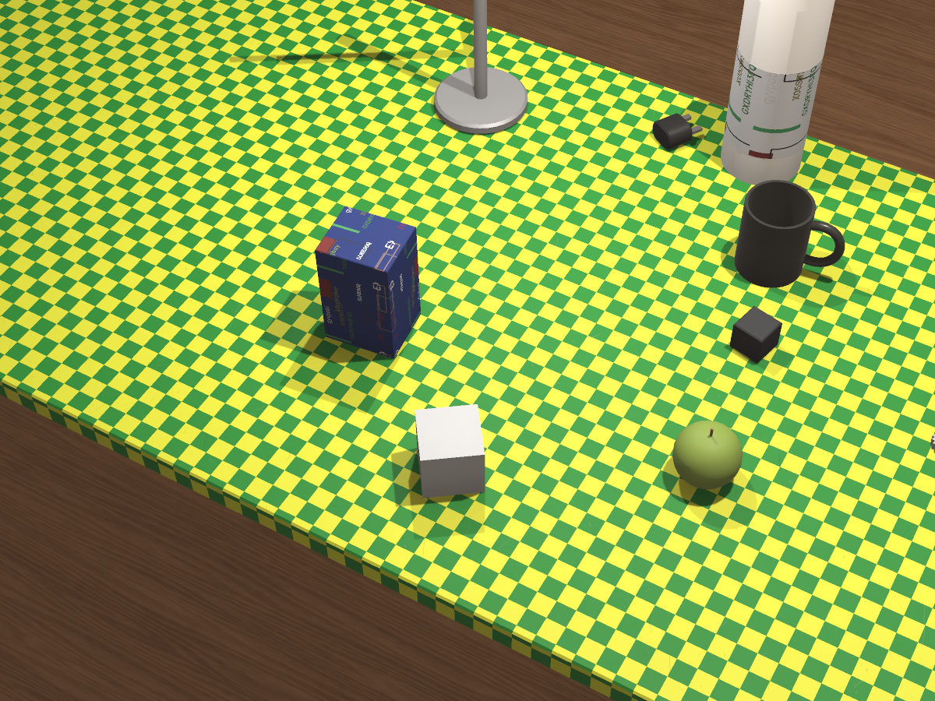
### Compute the depth of the box at x=368, y=281 in camera coordinates. Measure in cm. A rough figure will do. Answer in JSON.
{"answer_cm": 141}

### Compute the depth of the block at x=756, y=334 in camera coordinates. Measure in cm. A rough figure will do. Answer in JSON.
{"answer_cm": 146}

### Compute the depth of the plug at x=674, y=130 in camera coordinates. Measure in cm. A rough figure will do. Answer in JSON.
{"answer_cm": 166}

### Compute the depth of the mug at x=780, y=246 in camera coordinates. Measure in cm. A rough figure will do. Answer in JSON.
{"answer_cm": 150}

